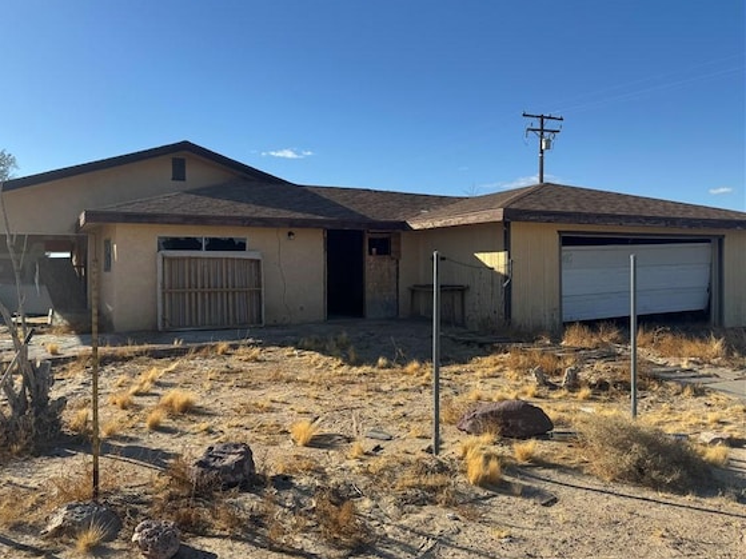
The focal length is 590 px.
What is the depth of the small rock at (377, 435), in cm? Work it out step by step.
Endpoints: (364, 433), (393, 437)
True size: about 30.7 cm
Size in pixels = sqrt((393 - 364)^2 + (437 - 433)^2) = 29 px
Distance = focal length * true size / size in pixels = 590 * 30.7 / 29 = 624.6 cm
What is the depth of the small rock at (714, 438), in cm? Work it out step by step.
Endpoints: (697, 437), (729, 439)
True size: about 33.5 cm
Size in pixels = sqrt((729 - 697)^2 + (439 - 437)^2) = 32 px
Distance = focal length * true size / size in pixels = 590 * 33.5 / 32 = 617.7 cm
